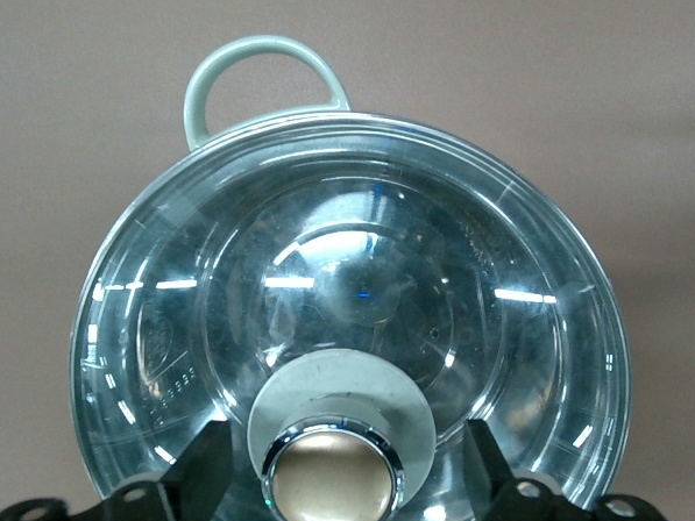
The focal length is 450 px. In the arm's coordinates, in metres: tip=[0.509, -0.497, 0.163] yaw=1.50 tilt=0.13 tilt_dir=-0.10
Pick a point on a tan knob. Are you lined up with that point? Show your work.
Tan knob: pixel (331, 487)
Where the gripper would land: (347, 434)
Offset right in the image: about -0.004 m
Offset up in the image: about -0.002 m
Image right, in the arm's axes = (cos(yaw), sin(yaw)) = (cos(1.50), sin(1.50)) = (0.071, 0.997)
Image up, in the arm's axes = (-sin(yaw), cos(yaw)) = (-0.997, 0.071)
Move = offset right * image right + offset up * image up = -0.004 * (0.071, 0.997) + (-0.002) * (-0.997, 0.071) = (0.002, -0.004) m
Goal = tip + move = (0.509, -0.497) + (0.002, -0.004) = (0.511, -0.501) m
Length of the move = sqrt(0.002^2 + (-0.004)^2) = 0.004 m
Lined up (within 0.02 m)? 0.004 < 0.02, so yes
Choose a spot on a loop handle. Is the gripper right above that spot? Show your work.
Loop handle: pixel (264, 70)
Where the gripper would land: (347, 434)
Offset right in the image: about -0.062 m
Offset up in the image: about 0.159 m
Image right, in the arm's axes = (cos(yaw), sin(yaw)) = (cos(1.50), sin(1.50)) = (0.071, 0.997)
Image up, in the arm's axes = (-sin(yaw), cos(yaw)) = (-0.997, 0.071)
Move = offset right * image right + offset up * image up = -0.062 * (0.071, 0.997) + 0.159 * (-0.997, 0.071) = (-0.163, -0.051) m
Goal = tip + move = (0.509, -0.497) + (-0.163, -0.051) = (0.346, -0.548) m
Length of the move = sqrt((-0.163)^2 + (-0.051)^2) = 0.171 m
Lined up (within 0.02 m)? 0.171 >= 0.02, so no
